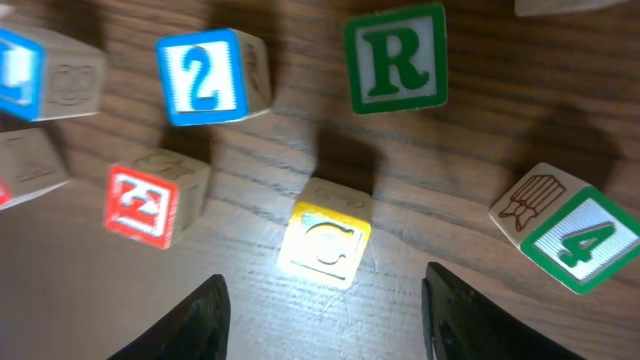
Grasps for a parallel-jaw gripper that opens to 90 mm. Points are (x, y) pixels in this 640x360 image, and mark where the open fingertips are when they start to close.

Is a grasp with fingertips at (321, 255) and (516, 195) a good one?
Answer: No

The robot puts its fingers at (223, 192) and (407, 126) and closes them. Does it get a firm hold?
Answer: No

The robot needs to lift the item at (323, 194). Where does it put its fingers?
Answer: [[274, 201], [387, 240]]

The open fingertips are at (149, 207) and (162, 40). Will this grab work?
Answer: No

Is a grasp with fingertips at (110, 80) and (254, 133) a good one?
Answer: No

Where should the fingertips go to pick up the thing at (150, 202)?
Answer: [[126, 124], [204, 254]]

